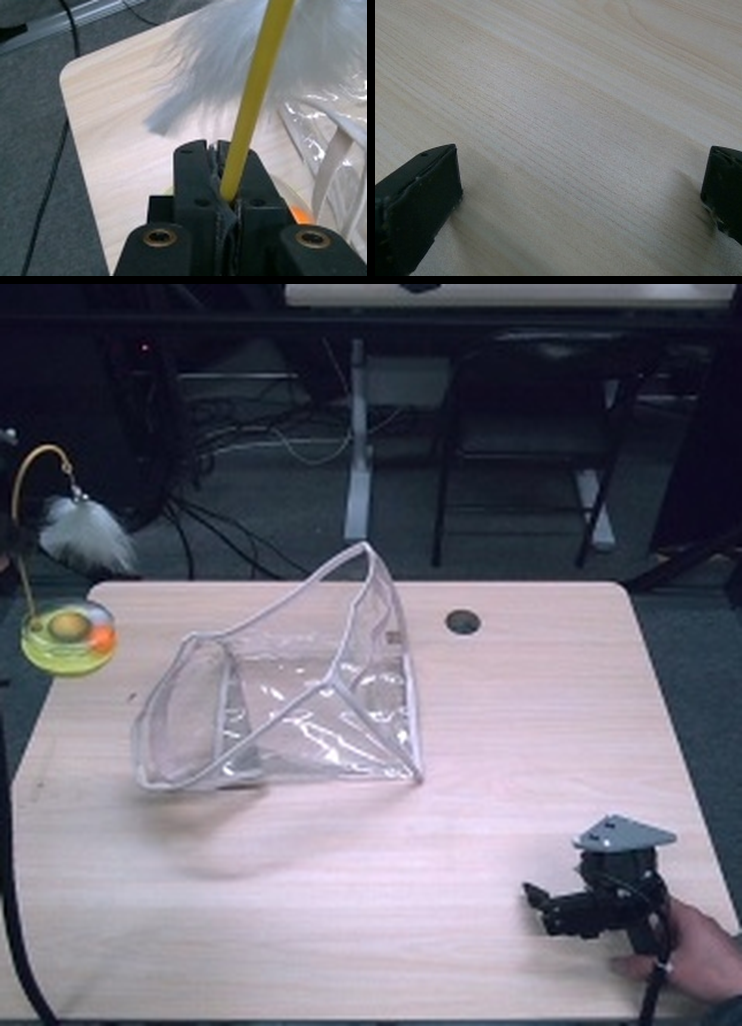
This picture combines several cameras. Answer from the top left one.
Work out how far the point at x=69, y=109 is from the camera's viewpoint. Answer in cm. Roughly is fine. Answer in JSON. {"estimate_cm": 49}
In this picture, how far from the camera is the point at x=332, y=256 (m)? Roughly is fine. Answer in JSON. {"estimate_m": 0.07}
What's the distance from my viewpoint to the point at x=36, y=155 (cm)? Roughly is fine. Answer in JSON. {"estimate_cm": 120}
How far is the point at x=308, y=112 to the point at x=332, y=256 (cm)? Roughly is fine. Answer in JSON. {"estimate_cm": 38}
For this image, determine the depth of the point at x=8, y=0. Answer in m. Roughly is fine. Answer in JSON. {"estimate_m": 1.42}
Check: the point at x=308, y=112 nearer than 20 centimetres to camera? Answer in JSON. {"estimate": false}
